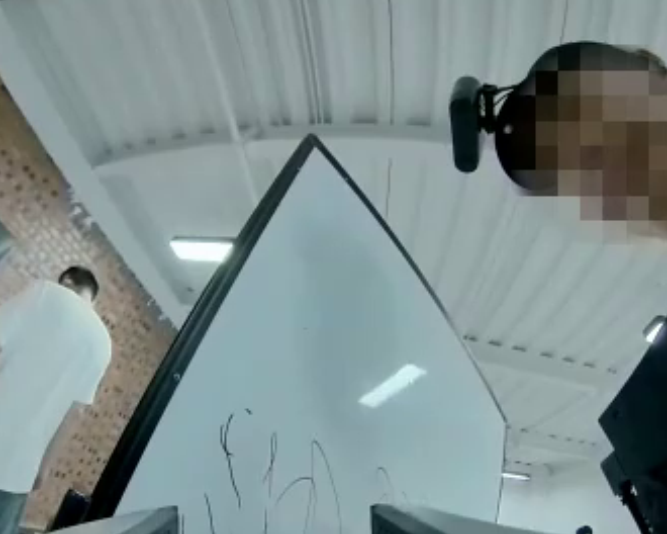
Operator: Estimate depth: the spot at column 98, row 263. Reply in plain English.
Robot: The z-distance from the camera to the spot at column 98, row 263 is 81.1 inches.
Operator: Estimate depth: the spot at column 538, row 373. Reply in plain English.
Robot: The z-distance from the camera to the spot at column 538, row 373 is 98.8 inches.
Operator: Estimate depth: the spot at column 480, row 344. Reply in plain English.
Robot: The z-distance from the camera to the spot at column 480, row 344 is 107.0 inches.
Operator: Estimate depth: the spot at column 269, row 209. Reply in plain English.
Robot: The z-distance from the camera to the spot at column 269, row 209 is 14.9 inches.
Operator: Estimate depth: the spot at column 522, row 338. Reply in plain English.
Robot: The z-distance from the camera to the spot at column 522, row 338 is 98.6 inches.
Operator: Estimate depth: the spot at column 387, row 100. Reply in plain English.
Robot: The z-distance from the camera to the spot at column 387, row 100 is 62.0 inches.
